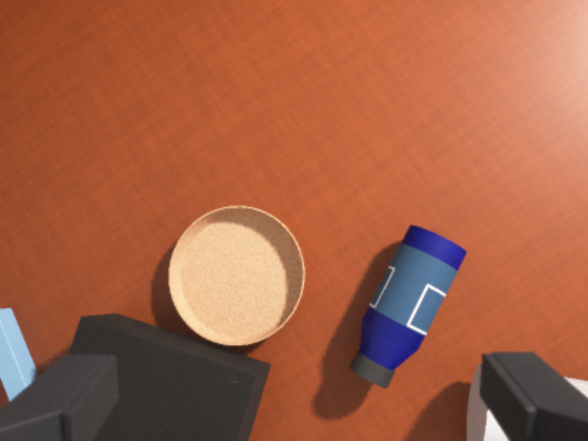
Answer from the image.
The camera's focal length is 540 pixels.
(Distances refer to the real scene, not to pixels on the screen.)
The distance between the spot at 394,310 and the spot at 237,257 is 5.1 in.
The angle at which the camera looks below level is 79°.
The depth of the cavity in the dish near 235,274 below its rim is 0.6 in.
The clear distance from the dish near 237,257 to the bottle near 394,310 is 1.8 in.
